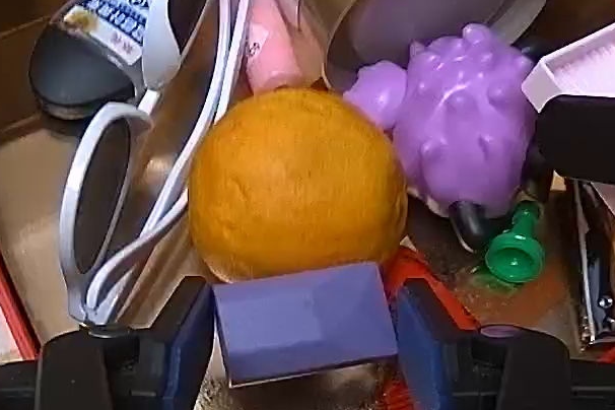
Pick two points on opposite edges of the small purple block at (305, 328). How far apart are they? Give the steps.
True size ≈ 2.0 cm
Edges: (297, 273), (312, 371)
Size in the image = √((312 − 297)² + (371 − 273)²) = 99 px
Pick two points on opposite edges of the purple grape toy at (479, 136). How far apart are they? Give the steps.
True size ≈ 5.0 cm
Edges: (413, 43), (518, 190)
Size in the image = √((518 − 413)² + (190 − 43)²) = 181 px
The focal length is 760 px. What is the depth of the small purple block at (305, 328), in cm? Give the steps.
Distance from the camera = focal length × true size / size in the image = 760 × 2.0 / 99 = 15.4 cm
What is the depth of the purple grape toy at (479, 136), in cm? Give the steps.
Distance from the camera = focal length × true size / size in the image = 760 × 5.0 / 181 = 21.0 cm
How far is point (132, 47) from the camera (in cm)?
22.5
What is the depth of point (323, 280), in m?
0.149
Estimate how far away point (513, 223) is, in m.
0.205
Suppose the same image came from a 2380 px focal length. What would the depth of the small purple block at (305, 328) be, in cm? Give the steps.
Distance from the camera = focal length × true size / size in the image = 2380 × 2.0 / 99 = 48.1 cm
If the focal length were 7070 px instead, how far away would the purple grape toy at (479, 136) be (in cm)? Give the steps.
Distance from the camera = focal length × true size / size in the image = 7070 × 5.0 / 181 = 195.3 cm
